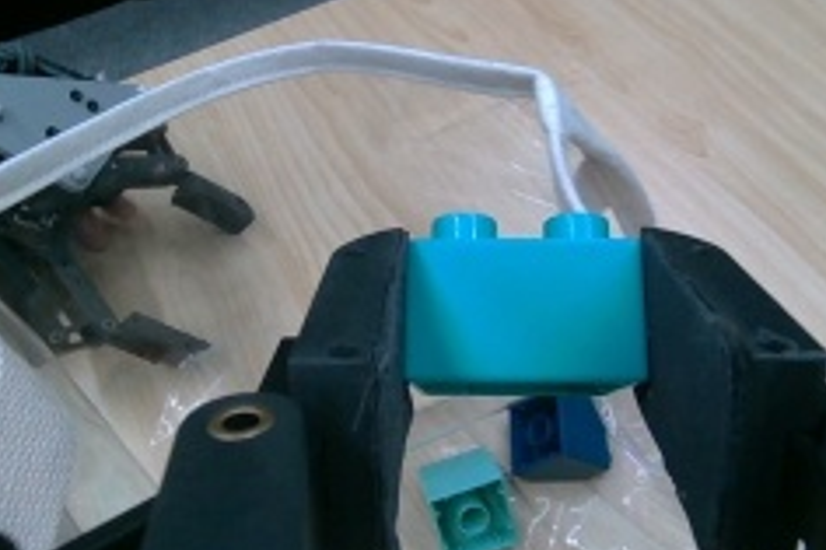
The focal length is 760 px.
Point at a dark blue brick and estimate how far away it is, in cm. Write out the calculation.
Location: (558, 436)
Edges: (512, 437), (603, 437)
Size in pixels = 603 - 512 = 91 px
Physical size: about 4.0 cm
Distance = focal length * physical size / size in pixels = 760 * 4.0 / 91 = 33.4 cm
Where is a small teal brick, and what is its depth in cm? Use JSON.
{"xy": [470, 502], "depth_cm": 30.5}
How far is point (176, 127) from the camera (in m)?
0.463
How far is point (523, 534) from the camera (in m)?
0.317
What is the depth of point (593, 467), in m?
0.318
